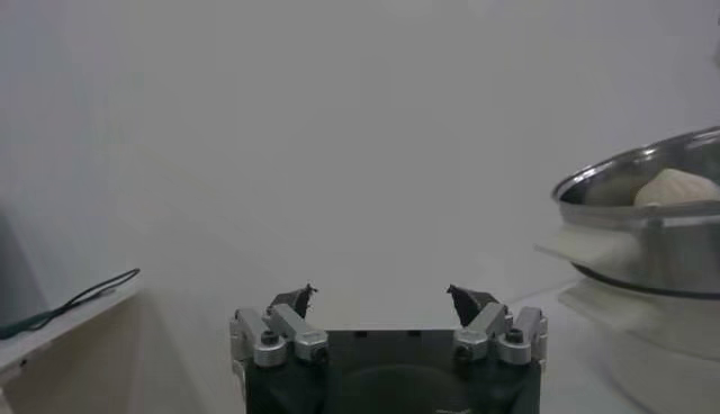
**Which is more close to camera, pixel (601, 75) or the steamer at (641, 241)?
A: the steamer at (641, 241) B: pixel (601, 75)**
A

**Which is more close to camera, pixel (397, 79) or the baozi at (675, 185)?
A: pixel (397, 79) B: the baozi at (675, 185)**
B

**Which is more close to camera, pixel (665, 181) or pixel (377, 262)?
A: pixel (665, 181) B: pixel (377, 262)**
A

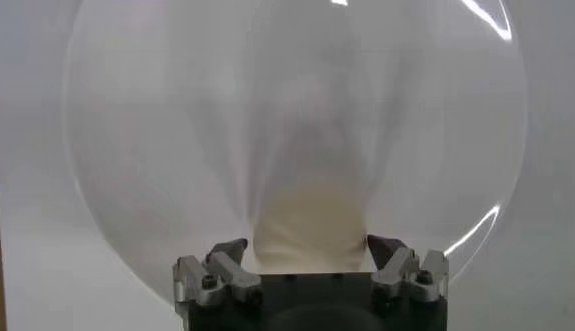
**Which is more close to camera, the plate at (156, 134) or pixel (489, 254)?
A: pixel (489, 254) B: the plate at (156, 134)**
B

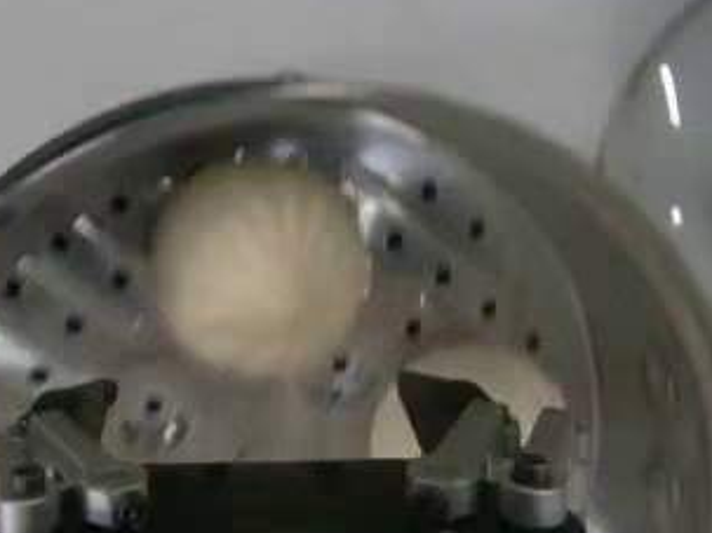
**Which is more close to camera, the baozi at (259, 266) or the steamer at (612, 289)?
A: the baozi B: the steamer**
A

